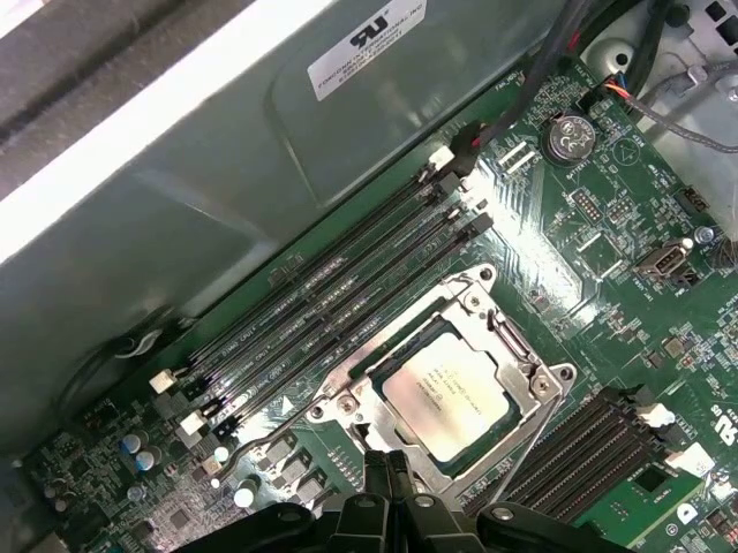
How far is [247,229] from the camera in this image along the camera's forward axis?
151 mm

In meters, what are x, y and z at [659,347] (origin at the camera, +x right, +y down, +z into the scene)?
(0.128, 0.029, 0.199)

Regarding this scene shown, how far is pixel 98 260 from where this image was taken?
0.099m

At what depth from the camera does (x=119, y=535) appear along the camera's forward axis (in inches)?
7.59

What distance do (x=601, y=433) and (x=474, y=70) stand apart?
6.21 inches

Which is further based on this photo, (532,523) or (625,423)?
(625,423)

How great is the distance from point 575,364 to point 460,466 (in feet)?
0.219

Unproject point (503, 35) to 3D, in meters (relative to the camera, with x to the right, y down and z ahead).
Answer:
(0.047, -0.086, 0.157)

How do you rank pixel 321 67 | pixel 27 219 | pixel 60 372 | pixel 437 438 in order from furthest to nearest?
pixel 437 438 > pixel 60 372 > pixel 321 67 > pixel 27 219

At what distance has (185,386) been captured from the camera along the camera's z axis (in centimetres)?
18.8

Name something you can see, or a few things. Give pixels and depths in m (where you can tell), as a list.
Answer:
- case wall [231, 196]: 0.116 m
- cpu cover [526, 370]: 0.195 m
- thin wire locking lever [262, 440]

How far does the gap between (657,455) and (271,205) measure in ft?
0.605

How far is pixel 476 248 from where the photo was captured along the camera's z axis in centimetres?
19.9

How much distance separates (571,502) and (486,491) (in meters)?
0.036

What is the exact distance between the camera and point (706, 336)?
0.656ft

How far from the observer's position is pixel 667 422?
0.185 meters

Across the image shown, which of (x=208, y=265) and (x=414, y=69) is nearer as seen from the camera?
(x=414, y=69)

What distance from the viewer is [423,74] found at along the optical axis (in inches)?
5.28
